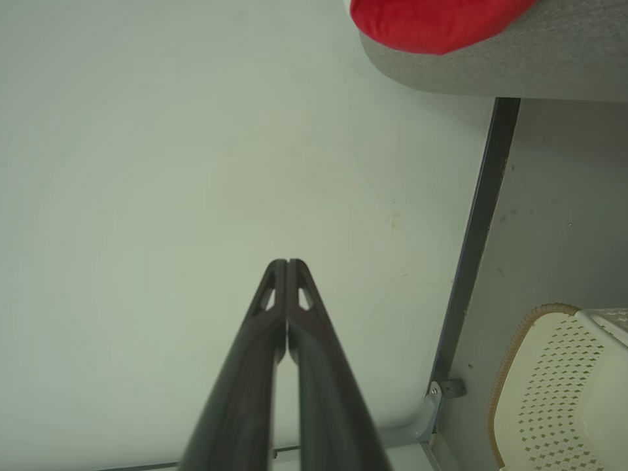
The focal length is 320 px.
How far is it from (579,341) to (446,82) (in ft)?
1.339

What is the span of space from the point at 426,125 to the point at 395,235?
206 mm

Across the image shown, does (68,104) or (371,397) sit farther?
(371,397)

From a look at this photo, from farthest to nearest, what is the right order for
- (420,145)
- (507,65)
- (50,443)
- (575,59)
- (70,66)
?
(50,443) → (420,145) → (70,66) → (507,65) → (575,59)

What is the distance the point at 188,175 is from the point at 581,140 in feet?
1.978

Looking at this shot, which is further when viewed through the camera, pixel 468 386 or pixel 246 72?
pixel 468 386

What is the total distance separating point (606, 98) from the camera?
0.702ft

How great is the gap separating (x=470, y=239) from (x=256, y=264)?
0.445 metres

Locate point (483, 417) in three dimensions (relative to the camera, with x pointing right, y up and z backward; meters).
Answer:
(0.402, -0.430, -0.728)

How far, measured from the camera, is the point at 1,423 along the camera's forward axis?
2.108 ft

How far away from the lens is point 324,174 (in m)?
0.566

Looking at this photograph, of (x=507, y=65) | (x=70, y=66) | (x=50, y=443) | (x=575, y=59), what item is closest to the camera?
(x=575, y=59)

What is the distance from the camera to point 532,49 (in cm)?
18.7

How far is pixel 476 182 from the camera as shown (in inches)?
24.66

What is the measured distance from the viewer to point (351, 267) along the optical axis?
660mm

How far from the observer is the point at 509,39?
0.193m

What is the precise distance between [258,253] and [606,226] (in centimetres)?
54.6

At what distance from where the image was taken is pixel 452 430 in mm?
848

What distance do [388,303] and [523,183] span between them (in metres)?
0.349

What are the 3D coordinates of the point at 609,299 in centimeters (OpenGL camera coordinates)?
(42.4, -9.1, -45.0)

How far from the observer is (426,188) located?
61.3cm

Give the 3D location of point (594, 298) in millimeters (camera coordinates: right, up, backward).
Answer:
(421, -94, -471)

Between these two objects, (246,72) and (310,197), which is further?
(310,197)
